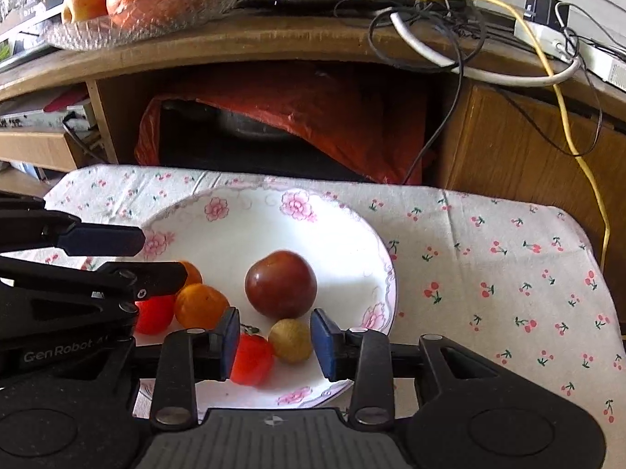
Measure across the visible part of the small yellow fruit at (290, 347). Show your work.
True span ≈ 2.5 cm
Opposite edges: (286, 318), (293, 365)
Apparent span = √((293 − 286)² + (365 − 318)²) = 48 px
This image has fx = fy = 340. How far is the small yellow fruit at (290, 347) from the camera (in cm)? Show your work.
Distance from the camera = focal length × true span / apparent span = 340 × 2.5 / 48 = 17.7 cm
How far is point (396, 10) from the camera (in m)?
0.22
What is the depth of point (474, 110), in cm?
23.2
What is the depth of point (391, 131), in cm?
39.3
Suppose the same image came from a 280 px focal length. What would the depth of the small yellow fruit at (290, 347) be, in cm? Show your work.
Distance from the camera = focal length × true span / apparent span = 280 × 2.5 / 48 = 14.6 cm
